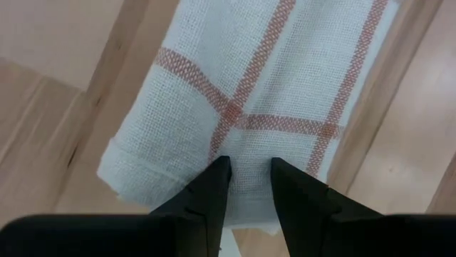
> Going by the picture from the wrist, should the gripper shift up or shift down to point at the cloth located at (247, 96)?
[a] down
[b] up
[b] up
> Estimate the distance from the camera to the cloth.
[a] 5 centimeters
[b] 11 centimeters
[b] 11 centimeters
